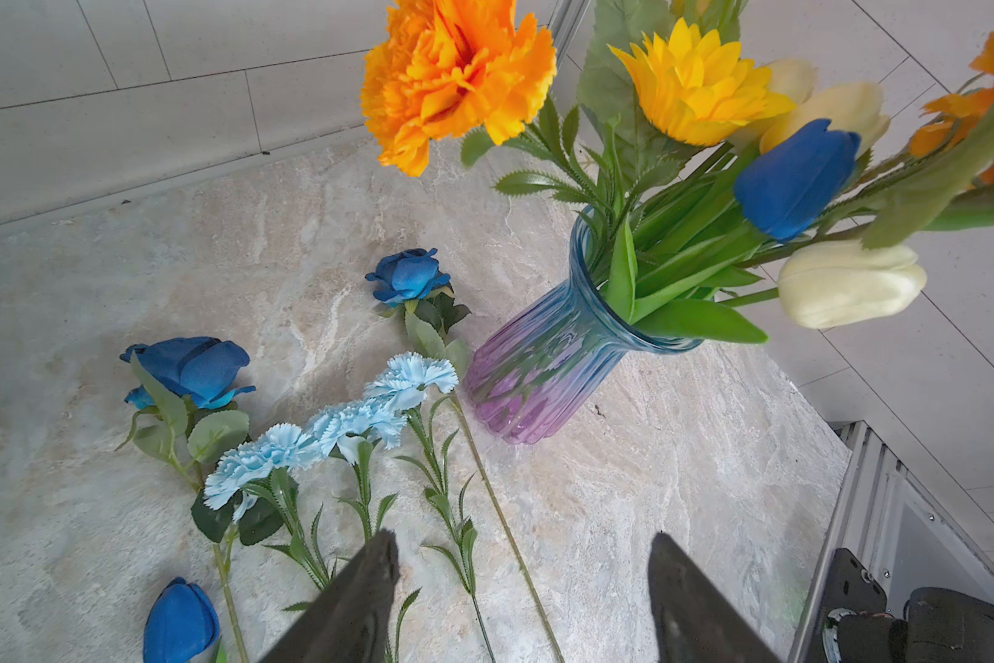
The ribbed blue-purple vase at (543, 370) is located 0.207 m from the end effector's fingertips.
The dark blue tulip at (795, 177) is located 0.158 m from the end effector's fingertips.
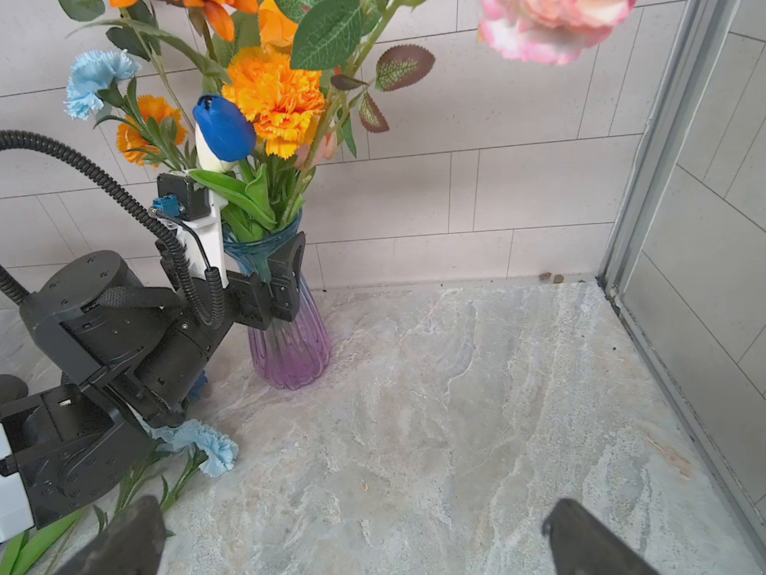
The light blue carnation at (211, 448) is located 0.384 m from the end effector's fingertips.
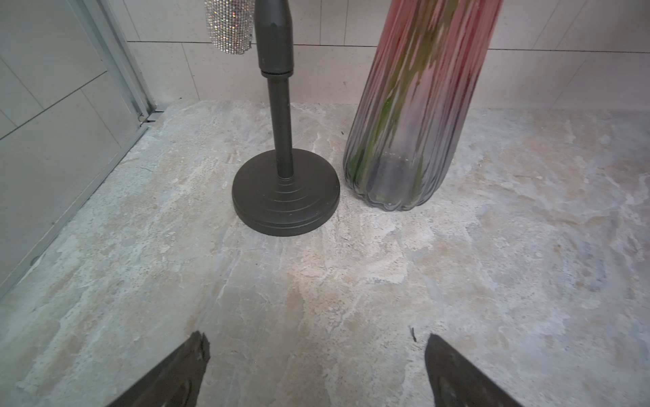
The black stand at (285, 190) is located 0.151 m from the end effector's fingertips.
